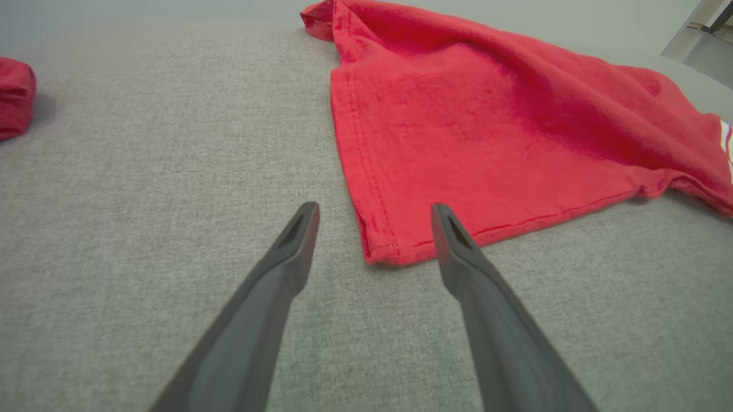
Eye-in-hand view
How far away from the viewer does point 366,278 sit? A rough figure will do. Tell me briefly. Its depth is about 5 inches.
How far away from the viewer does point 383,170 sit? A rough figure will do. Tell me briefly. Its depth is about 6 inches.
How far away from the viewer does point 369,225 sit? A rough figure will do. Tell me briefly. Its depth is about 6 inches.
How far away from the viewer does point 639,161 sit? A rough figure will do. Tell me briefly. Its depth is about 7 inches.
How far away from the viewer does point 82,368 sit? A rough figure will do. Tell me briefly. Its depth is about 4 inches.
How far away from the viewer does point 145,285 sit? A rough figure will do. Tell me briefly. Its depth is about 5 inches.
